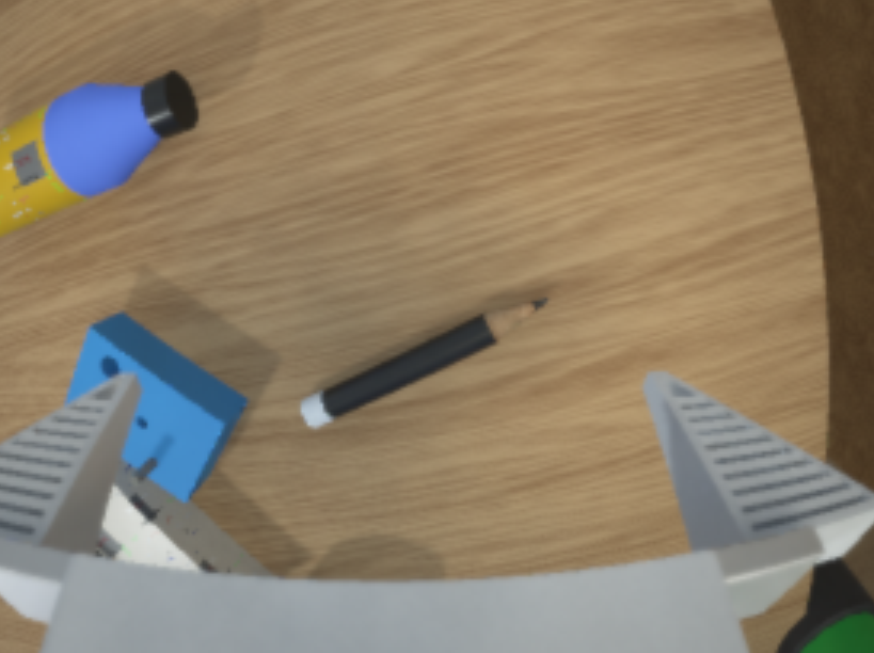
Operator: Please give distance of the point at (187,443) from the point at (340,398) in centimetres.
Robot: 8.5 cm
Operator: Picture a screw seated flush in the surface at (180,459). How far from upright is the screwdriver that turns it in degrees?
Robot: 1 degree
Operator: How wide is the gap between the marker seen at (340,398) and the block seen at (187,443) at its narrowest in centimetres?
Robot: 3.3 cm
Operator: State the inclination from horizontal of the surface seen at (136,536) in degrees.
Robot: 1 degree
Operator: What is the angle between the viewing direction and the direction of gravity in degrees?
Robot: 16 degrees
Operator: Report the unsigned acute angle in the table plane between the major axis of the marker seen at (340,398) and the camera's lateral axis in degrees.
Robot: 28 degrees
